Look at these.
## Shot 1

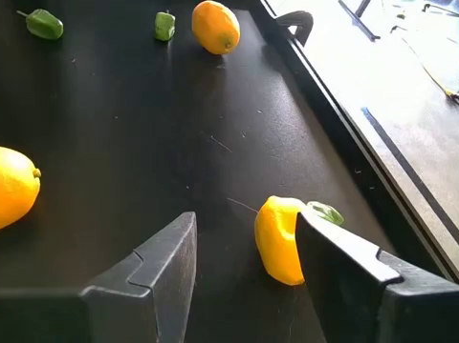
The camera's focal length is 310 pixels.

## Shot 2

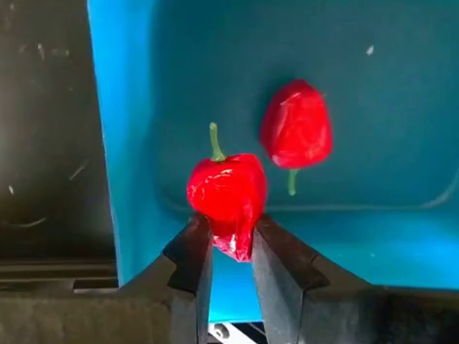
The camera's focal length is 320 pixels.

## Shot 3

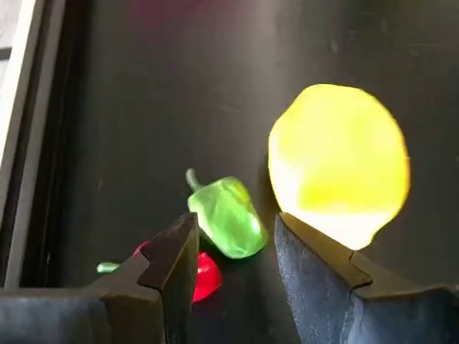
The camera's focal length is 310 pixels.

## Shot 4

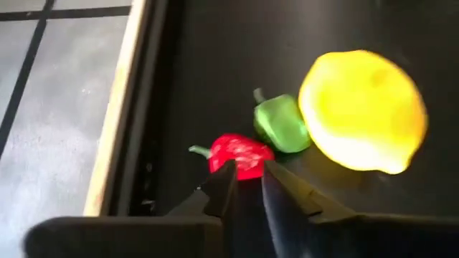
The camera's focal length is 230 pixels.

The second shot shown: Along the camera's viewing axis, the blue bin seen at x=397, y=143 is 0.175 meters out.
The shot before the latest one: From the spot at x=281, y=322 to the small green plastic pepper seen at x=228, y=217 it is 0.052 meters.
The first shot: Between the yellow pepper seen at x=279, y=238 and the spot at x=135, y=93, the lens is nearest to the yellow pepper seen at x=279, y=238.
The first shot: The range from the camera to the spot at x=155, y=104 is 0.337 meters.
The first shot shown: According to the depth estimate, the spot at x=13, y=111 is 0.283 meters from the camera.
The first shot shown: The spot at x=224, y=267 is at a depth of 0.246 meters.
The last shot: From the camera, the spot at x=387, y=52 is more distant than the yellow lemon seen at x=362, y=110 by 0.044 meters.
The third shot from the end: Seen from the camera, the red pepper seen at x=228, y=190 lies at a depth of 0.099 meters.
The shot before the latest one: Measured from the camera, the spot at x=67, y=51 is 0.177 meters away.
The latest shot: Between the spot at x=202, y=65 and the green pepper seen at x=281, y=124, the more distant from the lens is the spot at x=202, y=65.
